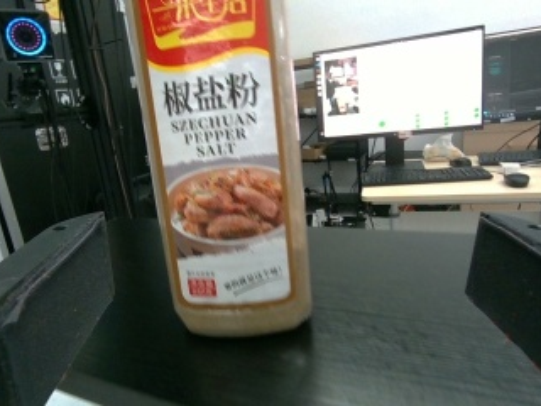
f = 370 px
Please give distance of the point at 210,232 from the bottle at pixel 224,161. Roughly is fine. Close to 3 centimetres.
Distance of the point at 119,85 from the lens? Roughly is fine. Looks like 213 centimetres.
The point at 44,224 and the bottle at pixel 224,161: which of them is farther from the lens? Farther: the point at 44,224
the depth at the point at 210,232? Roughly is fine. About 16 centimetres.
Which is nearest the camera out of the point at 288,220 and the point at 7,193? the point at 288,220
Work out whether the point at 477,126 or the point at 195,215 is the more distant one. The point at 477,126, I'd say.
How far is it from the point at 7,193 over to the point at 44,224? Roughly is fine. Just about 22 centimetres.
